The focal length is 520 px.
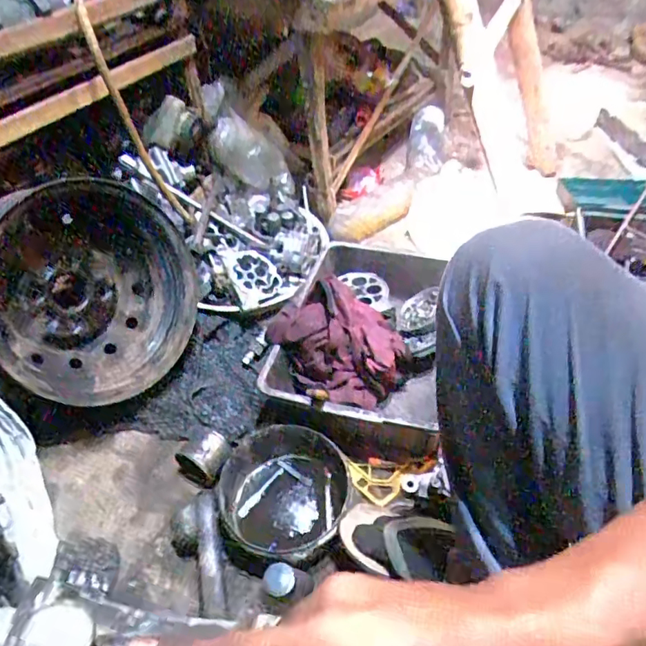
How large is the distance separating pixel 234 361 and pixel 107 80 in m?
0.53

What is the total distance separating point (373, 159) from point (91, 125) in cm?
89.9

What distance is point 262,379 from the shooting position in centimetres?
82.5

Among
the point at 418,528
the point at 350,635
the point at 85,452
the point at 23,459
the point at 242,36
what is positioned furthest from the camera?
the point at 242,36

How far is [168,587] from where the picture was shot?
75.1cm

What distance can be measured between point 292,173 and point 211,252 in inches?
11.22

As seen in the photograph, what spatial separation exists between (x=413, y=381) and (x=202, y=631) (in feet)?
2.00

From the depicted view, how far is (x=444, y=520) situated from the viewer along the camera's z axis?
0.71 metres

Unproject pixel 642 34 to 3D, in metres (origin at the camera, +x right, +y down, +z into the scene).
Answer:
(0.873, -0.786, 1.431)

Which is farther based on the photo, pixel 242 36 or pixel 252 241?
pixel 252 241

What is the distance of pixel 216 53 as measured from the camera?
104.4 cm

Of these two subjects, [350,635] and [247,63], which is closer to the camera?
[350,635]

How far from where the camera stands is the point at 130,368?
3.098 ft

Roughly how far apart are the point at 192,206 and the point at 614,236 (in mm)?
832

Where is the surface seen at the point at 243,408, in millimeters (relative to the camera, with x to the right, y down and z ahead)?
(-141, 152, 931)

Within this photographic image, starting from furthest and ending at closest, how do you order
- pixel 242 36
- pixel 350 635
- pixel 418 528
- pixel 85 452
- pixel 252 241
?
pixel 252 241 → pixel 242 36 → pixel 85 452 → pixel 418 528 → pixel 350 635

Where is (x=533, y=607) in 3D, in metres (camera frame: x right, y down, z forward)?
(0.096, 0.130, 0.239)

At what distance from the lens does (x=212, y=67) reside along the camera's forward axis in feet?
3.52

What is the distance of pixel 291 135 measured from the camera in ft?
3.68

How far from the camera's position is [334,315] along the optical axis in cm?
84.0

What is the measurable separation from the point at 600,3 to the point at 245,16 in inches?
57.85

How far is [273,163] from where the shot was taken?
3.903 feet

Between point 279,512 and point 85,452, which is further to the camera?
point 85,452
